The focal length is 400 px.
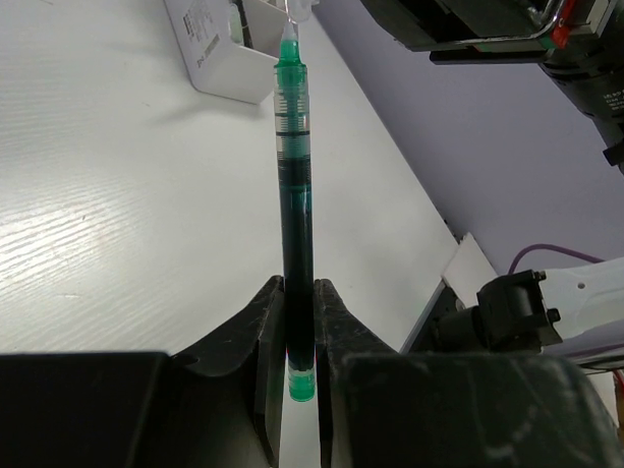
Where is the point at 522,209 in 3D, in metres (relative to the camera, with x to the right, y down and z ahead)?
(0.364, -0.043, 0.682)

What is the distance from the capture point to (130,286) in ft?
0.91

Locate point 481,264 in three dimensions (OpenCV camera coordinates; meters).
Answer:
(0.311, 0.055, 0.722)

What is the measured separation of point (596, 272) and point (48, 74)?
1.692ft

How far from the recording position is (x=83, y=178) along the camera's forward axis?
28.8 cm

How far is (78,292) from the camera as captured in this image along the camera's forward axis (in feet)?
0.83

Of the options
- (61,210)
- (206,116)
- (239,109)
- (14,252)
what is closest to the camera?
(14,252)

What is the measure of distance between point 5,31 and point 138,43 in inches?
4.32

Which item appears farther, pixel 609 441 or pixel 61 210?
pixel 61 210

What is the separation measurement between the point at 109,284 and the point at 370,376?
0.907 feet

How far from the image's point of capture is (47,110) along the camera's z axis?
29.2 cm

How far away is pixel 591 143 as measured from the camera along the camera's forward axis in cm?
59.9

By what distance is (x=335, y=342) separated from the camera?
0.09 metres

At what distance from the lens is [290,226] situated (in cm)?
12.0

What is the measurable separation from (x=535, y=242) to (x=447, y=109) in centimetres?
28.0

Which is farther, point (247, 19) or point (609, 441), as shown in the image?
point (247, 19)

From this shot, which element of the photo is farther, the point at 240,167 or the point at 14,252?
the point at 240,167

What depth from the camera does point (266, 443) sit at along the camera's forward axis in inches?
3.34

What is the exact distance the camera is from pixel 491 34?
12.1 centimetres

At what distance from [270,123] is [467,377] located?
18.33 inches

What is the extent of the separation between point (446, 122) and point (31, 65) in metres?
0.60

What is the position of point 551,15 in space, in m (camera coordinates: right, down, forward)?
(0.069, -0.063, 0.114)

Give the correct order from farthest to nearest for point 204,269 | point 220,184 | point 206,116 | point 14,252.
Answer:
point 206,116
point 220,184
point 204,269
point 14,252
